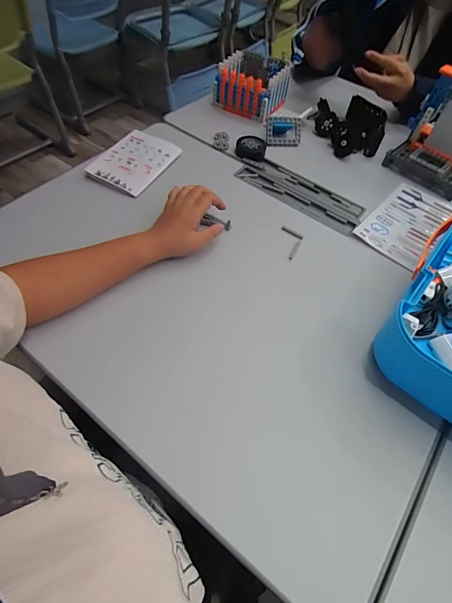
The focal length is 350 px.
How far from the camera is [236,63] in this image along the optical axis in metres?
0.756

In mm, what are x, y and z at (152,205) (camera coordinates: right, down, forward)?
(-127, -168, 603)

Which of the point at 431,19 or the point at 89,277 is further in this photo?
the point at 431,19

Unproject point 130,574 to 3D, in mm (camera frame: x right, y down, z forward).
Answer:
(-59, 169, 214)

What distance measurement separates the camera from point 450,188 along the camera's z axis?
0.627 m

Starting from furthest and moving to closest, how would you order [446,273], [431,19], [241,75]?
1. [431,19]
2. [241,75]
3. [446,273]

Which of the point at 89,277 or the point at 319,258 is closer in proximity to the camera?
the point at 89,277

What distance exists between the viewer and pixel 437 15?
2.710ft

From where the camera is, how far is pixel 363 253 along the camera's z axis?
542 mm

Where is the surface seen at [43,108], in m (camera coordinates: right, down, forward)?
(-0.910, -0.962, 1.727)

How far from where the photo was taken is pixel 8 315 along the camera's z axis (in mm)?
383

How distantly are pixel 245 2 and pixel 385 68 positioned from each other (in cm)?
149.6

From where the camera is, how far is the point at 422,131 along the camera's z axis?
26.07 inches

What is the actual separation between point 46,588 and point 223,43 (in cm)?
200.0

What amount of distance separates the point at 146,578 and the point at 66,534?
0.203 ft

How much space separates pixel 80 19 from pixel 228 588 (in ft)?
6.062

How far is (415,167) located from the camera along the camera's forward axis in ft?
2.135

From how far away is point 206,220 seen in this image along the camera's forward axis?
56.9cm

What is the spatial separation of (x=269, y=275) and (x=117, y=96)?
5.818 feet

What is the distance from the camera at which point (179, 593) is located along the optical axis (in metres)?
0.243

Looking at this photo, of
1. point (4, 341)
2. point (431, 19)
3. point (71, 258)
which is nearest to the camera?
point (4, 341)

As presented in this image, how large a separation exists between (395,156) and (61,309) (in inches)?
25.51

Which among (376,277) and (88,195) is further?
(88,195)
